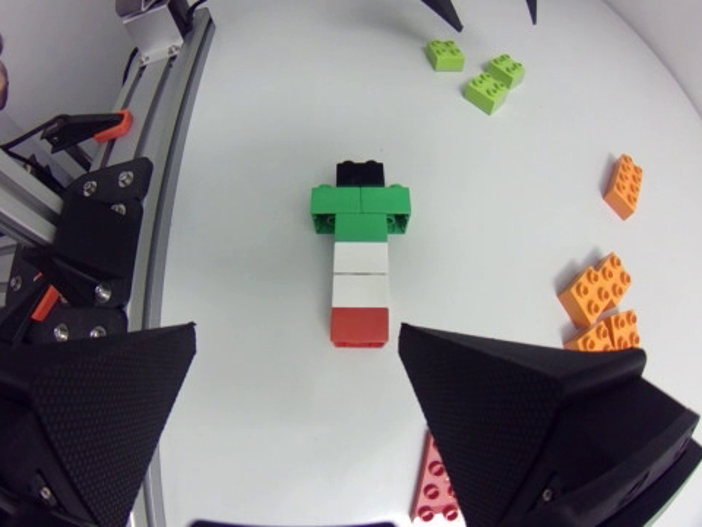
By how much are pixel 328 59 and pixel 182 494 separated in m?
0.409

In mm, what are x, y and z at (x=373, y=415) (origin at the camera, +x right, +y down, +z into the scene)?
(16, 93, 191)

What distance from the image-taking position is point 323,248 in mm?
229

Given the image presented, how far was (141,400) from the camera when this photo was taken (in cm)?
6.6

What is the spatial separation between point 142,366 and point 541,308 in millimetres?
237

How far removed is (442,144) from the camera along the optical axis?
259 millimetres

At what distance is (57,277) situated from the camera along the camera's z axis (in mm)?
142

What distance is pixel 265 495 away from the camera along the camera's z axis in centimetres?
17.2

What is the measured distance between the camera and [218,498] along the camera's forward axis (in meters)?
0.169

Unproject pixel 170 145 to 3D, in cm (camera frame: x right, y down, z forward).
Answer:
(-15.2, -10.1, 24.2)

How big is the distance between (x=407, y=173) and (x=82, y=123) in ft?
0.954

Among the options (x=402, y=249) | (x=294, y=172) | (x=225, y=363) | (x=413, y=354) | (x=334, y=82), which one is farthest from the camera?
(x=334, y=82)

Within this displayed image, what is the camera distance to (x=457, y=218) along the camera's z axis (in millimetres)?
235

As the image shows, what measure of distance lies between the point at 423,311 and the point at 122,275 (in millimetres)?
195

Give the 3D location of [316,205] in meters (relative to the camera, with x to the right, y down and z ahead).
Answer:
(-0.021, -0.036, 0.205)

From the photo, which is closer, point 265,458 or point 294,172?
point 265,458

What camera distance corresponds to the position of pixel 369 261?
19.2 cm

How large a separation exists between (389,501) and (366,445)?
43 millimetres

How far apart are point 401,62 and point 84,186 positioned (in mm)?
322

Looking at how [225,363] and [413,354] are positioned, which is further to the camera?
[225,363]

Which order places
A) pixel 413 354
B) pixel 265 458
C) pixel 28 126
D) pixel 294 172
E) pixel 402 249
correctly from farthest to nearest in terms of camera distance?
pixel 28 126
pixel 294 172
pixel 402 249
pixel 265 458
pixel 413 354

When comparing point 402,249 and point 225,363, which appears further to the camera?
point 402,249

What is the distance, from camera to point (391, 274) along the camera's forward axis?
0.728 feet
